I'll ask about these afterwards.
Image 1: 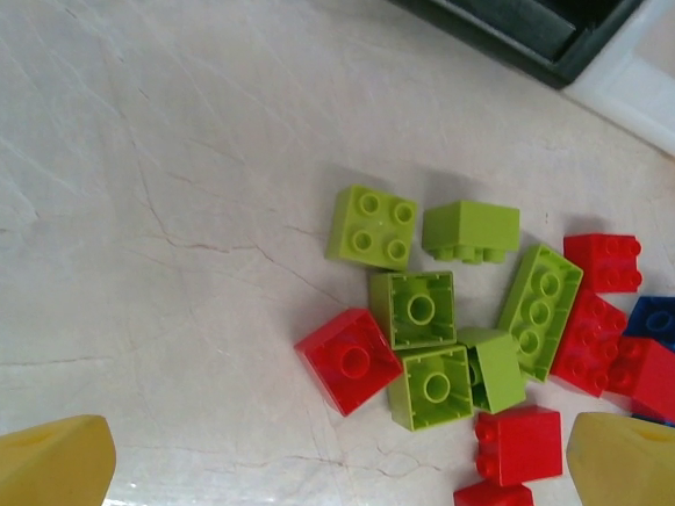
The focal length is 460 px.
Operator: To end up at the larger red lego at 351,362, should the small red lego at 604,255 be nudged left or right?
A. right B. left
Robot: B
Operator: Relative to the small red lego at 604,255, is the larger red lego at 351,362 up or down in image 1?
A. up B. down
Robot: B
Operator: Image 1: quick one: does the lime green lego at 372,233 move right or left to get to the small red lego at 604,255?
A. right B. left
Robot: A
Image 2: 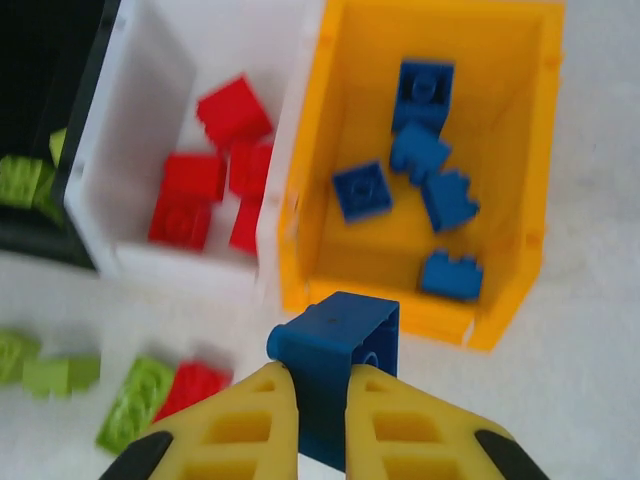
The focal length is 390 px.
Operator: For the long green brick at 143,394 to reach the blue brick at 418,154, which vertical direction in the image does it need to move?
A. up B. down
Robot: A
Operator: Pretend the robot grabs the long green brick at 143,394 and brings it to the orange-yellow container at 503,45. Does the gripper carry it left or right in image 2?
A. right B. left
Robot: A
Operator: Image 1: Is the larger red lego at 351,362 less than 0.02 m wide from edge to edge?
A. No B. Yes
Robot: A
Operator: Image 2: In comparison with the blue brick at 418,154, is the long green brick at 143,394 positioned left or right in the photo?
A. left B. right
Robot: A
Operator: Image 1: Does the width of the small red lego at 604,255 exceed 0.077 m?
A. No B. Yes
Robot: A
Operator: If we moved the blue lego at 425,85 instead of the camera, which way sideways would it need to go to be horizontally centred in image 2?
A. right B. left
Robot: B
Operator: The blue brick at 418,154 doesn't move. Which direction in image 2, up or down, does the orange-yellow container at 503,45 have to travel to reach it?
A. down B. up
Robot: A
